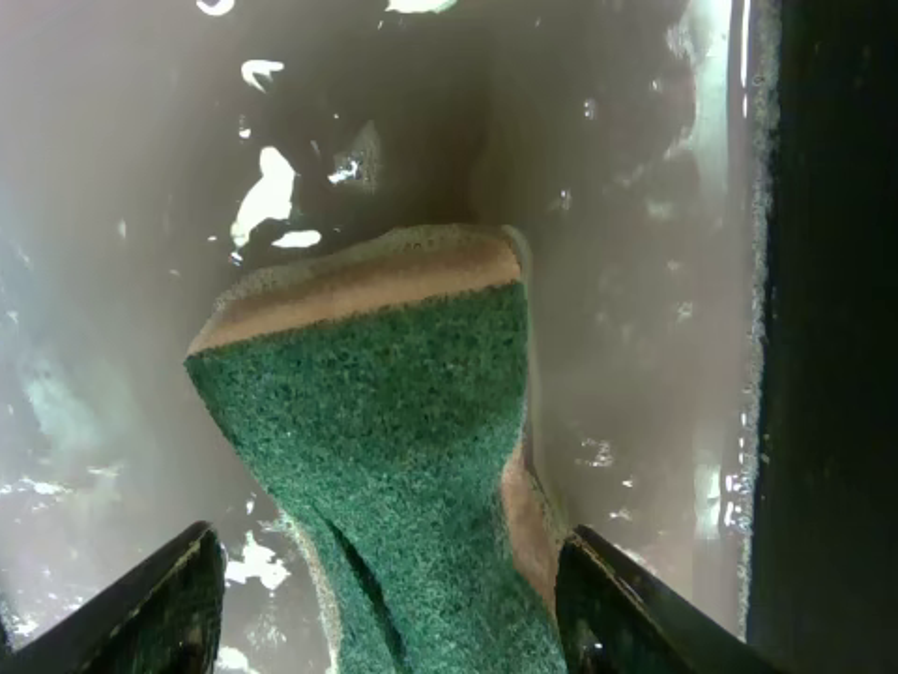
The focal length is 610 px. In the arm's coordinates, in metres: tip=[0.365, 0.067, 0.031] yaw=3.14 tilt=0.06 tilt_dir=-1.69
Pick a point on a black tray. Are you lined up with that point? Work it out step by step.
Black tray: pixel (861, 281)
Where the gripper would land: (386, 557)
Error right in the picture ≈ 0.072 m
Error up in the picture ≈ 0.041 m
Picture right, in the arm's axes = (cos(yaw), sin(yaw)) = (cos(3.14), sin(3.14)) = (-1.000, 0.002)
Picture up, in the arm's axes = (-sin(yaw), cos(yaw)) = (-0.002, -1.000)
Move = error right × picture right + error up × picture up = 0.072 × (-1.000, 0.002) + 0.041 × (-0.002, -1.000) = (-0.072, -0.041) m
Target = tip + move = (0.365, 0.067) + (-0.072, -0.041) = (0.293, 0.026) m
Length of the move = √((-0.072)² + (-0.041)²) = 0.083 m
Lined up (within 0.02 m)? 0.083 ≥ 0.02, so no
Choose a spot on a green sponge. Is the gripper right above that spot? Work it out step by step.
Green sponge: pixel (376, 392)
Where the gripper would land: (386, 557)
Error right in the picture ≈ -0.001 m
Error up in the picture ≈ 0.028 m
Picture right, in the arm's axes = (cos(yaw), sin(yaw)) = (cos(3.14), sin(3.14)) = (-1.000, 0.002)
Picture up, in the arm's axes = (-sin(yaw), cos(yaw)) = (-0.002, -1.000)
Move = error right × picture right + error up × picture up = -0.001 × (-1.000, 0.002) + 0.028 × (-0.002, -1.000) = (0.001, -0.028) m
Target = tip + move = (0.365, 0.067) + (0.001, -0.028) = (0.366, 0.039) m
Length of the move = √(0.001² + (-0.028)²) = 0.028 m
Lined up (within 0.02 m)? 0.028 ≥ 0.02, so no
